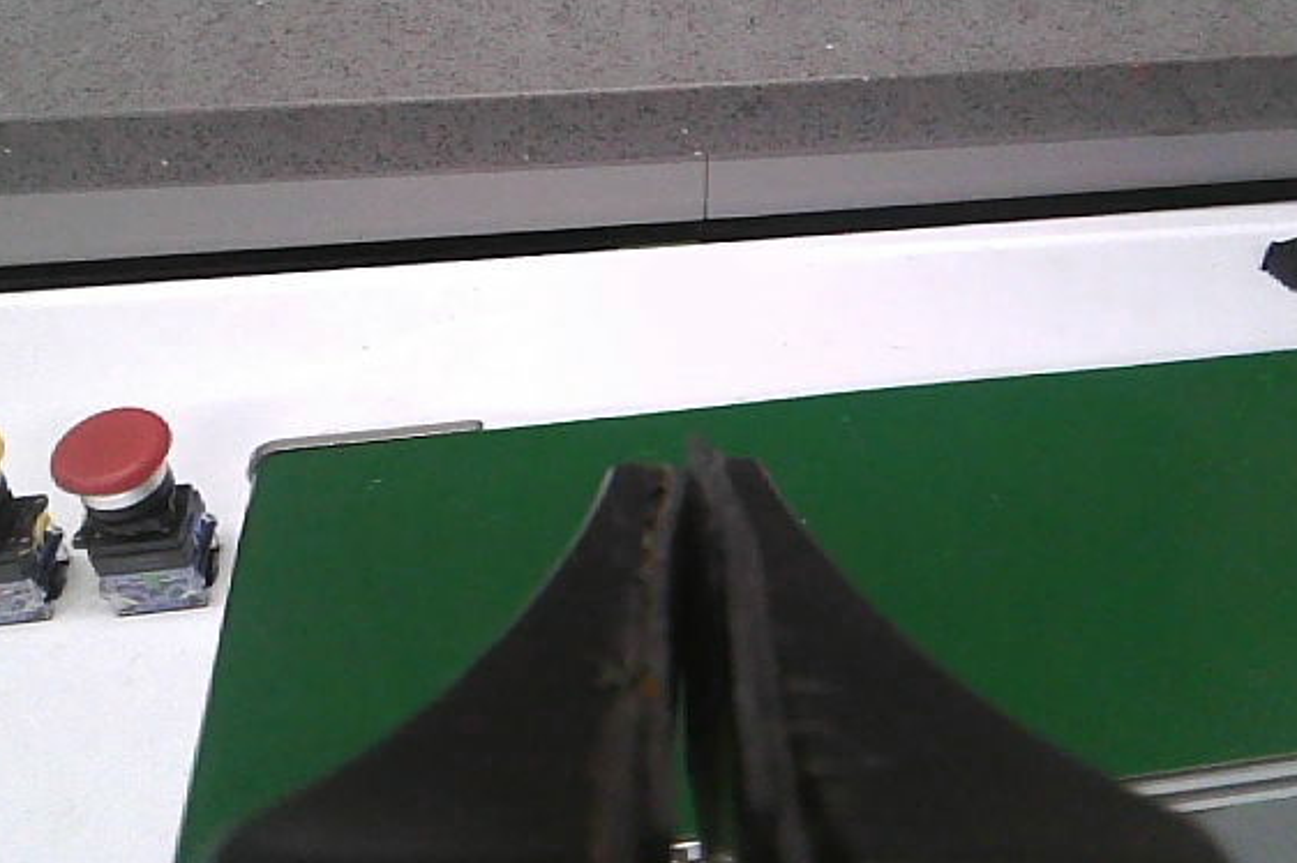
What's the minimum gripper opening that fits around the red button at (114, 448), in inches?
My estimate is 1.5 inches.
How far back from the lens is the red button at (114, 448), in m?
Roughly 0.388 metres.
